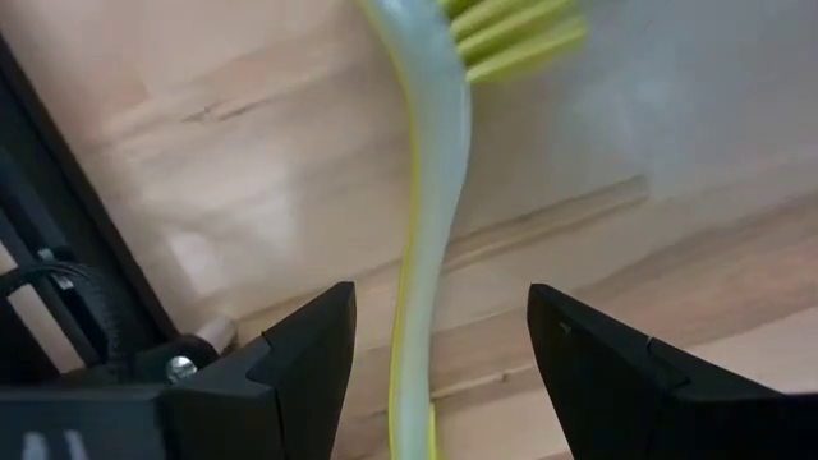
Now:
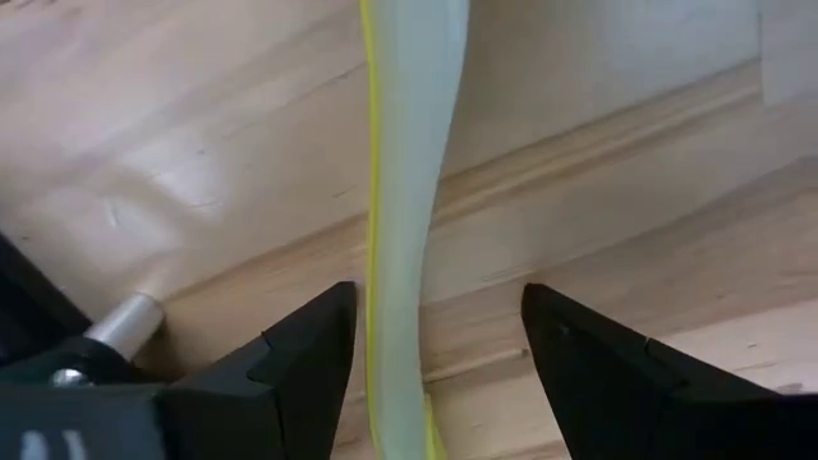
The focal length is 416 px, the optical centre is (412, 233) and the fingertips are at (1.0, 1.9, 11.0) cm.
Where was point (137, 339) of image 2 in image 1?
[218, 347]
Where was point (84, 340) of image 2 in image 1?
[192, 338]
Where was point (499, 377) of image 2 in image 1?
[483, 399]
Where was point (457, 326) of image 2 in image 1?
[454, 352]
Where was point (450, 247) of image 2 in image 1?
[452, 289]
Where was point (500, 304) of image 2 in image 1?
[484, 336]
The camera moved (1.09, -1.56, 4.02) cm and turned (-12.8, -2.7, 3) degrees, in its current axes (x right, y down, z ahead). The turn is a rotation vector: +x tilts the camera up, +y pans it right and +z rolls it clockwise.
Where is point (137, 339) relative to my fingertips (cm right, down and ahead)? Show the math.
In image 1: (218, 347)
Lens distortion: small
With the camera's turn undone = (218, 347) rotated by (12.8, 2.7, -3) degrees = (251, 259)
Disparity in x = 251 - 137 = 114 px
Pixels from centre = 251 - 412 = -161 px
Depth = (focal length * move right - pixels from centre * move ahead) / disparity = (416 * 1.09 - (-161) * 4.02) / 114 = (453.44 - (-647.22)) / 114 = 1100.66 / 114 = 9.7 cm
Right of the camera = (x - centre x) * depth / focal length = (137 - 412) * 9.7 / 416 = -6.4 cm
Down from the camera = (y - centre y) * depth / focal length = (339 - 233) * 9.7 / 416 = 2.5 cm
Offset = (right, down, depth) - fingertips = (-6.4, 2.5, 9.7) - (1.0, 1.9, 11.0) = (-7.4, 0.6, -1.3) cm
Between the fingers? no
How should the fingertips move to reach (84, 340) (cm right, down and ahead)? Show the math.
In image 1: (192, 338)
Lens distortion: small
With the camera's turn undone = (192, 338) rotated by (12.8, 2.7, -3) degrees = (226, 252)
Disparity in x = 226 - 84 = 142 px
Pixels from centre = 226 - 412 = -186 px
Depth = (focal length * move right - pixels from centre * move ahead) / disparity = (416 * 1.09 - (-186) * 4.02) / 142 = (453.44 - (-747.72)) / 142 = 1201.16 / 142 = 8.5 cm
Right of the camera = (x - centre x) * depth / focal length = (84 - 412) * 8.5 / 416 = -6.7 cm
Down from the camera = (y - centre y) * depth / focal length = (340 - 233) * 8.5 / 416 = 2.2 cm
Offset = (right, down, depth) - fingertips = (-6.7, 2.2, 8.5) - (1.0, 1.9, 11.0) = (-7.7, 0.3, -2.5) cm
Between the fingers? no
